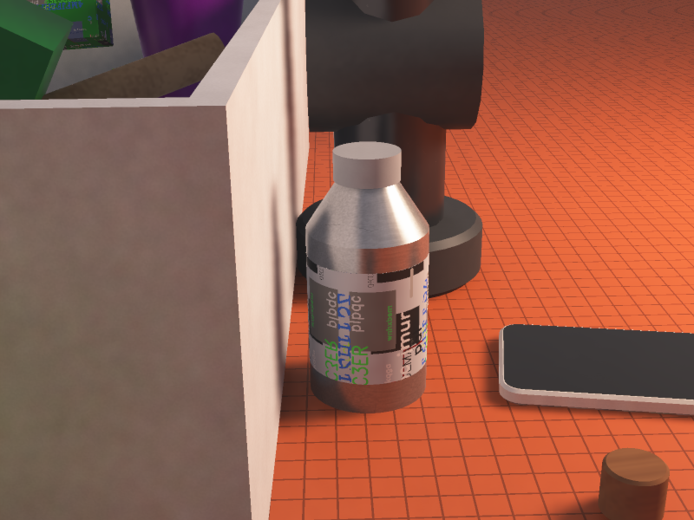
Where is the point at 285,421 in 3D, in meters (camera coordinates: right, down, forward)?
(-0.028, 0.073, 0.414)

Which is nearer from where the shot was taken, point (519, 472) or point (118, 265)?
point (118, 265)

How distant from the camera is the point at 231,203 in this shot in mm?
250

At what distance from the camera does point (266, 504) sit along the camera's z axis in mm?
343

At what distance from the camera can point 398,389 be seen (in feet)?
1.375

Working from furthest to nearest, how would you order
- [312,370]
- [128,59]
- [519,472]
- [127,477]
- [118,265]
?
[128,59]
[312,370]
[519,472]
[127,477]
[118,265]

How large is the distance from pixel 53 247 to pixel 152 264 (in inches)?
1.08

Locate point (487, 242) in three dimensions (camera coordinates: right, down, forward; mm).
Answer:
(95, -12, 622)

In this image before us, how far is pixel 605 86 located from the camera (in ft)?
3.632

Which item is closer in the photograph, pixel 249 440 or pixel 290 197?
pixel 249 440

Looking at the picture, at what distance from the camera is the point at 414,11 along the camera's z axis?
19.32 inches

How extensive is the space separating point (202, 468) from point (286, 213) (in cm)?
23.2

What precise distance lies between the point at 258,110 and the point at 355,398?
0.147m

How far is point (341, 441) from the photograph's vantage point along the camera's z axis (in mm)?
399

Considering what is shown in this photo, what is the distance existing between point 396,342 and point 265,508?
105 millimetres

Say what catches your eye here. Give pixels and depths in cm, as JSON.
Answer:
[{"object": "bottle", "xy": [367, 285], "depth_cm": 39.6}]

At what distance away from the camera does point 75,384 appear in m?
0.270

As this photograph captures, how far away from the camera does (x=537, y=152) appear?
834mm
